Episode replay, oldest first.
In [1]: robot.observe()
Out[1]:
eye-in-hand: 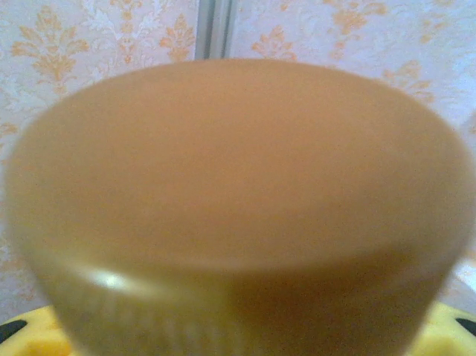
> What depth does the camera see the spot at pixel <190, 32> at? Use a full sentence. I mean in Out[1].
The depth of the spot at pixel <190, 32> is 34 cm.
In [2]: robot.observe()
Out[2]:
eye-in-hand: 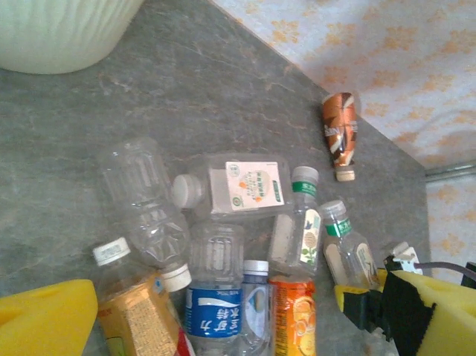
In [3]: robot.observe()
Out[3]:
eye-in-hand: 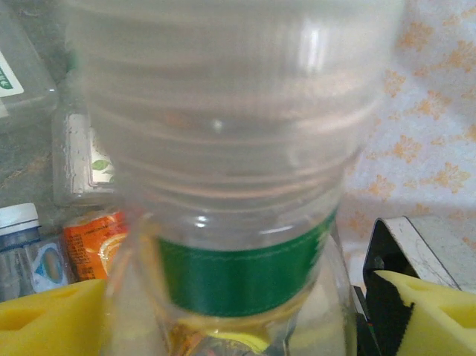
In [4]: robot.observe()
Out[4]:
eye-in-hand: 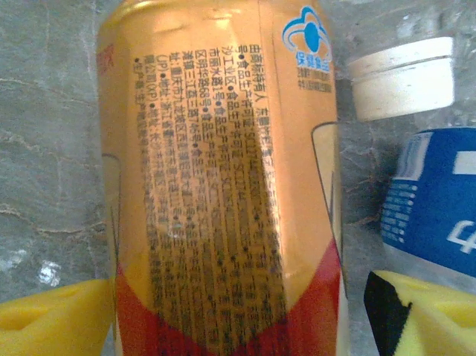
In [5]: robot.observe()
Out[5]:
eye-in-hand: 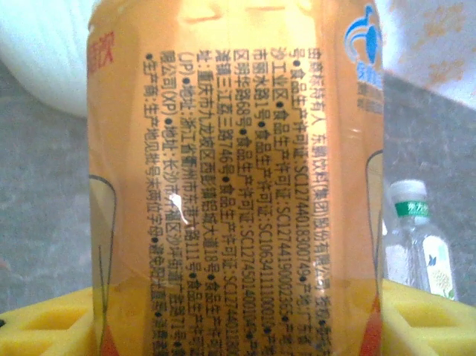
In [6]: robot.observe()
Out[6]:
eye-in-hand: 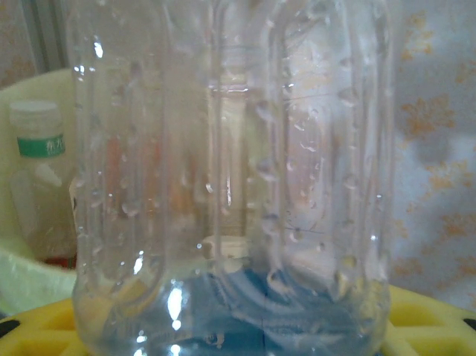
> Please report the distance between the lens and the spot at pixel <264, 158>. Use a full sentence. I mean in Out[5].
The picture puts the spot at pixel <264, 158> at a depth of 6 cm.
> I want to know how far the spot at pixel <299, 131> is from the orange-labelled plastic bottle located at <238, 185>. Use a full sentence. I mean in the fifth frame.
The spot at pixel <299, 131> and the orange-labelled plastic bottle located at <238, 185> are 2 cm apart.
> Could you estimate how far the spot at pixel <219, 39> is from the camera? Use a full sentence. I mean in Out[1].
The z-distance from the camera to the spot at pixel <219, 39> is 35 cm.
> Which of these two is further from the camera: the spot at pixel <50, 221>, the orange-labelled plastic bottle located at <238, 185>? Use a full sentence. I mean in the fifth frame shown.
Between the spot at pixel <50, 221> and the orange-labelled plastic bottle located at <238, 185>, the more distant from the lens is the spot at pixel <50, 221>.
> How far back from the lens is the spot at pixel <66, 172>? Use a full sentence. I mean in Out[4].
The spot at pixel <66, 172> has a depth from the camera of 11 cm.
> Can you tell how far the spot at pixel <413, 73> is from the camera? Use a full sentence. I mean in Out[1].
The spot at pixel <413, 73> appears at a camera distance of 27 cm.
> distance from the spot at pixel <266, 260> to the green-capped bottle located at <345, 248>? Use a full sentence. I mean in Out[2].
A straight line from the spot at pixel <266, 260> to the green-capped bottle located at <345, 248> would be 15 cm long.
